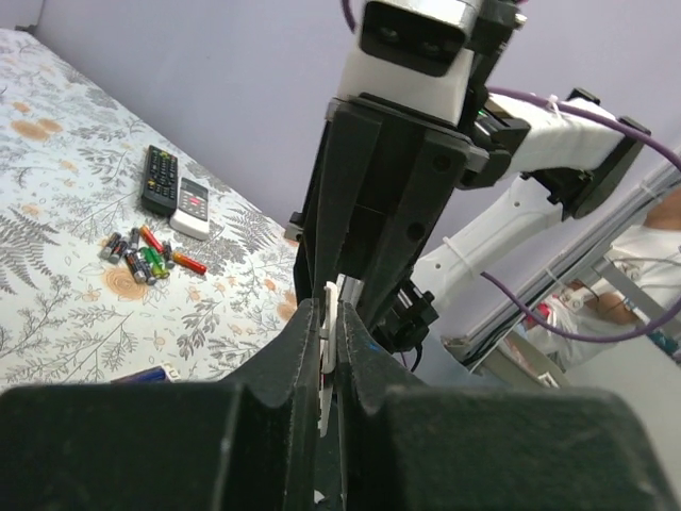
distance from camera to the black remote at column 160, row 176? No need to be exact. Answer in a sentence. The depth of the black remote at column 160, row 176 is 592mm.
Am I right that the shorter white remote at column 194, row 205 is closer to the camera than the spot at column 161, row 284, or not? True or false? false
How far apart are the spot at column 564, row 112 and the black remote at column 160, row 176 in real space, point to point? No need to be exact. Answer in a sentence. Between the spot at column 564, row 112 and the black remote at column 160, row 176, the distance is 506mm.
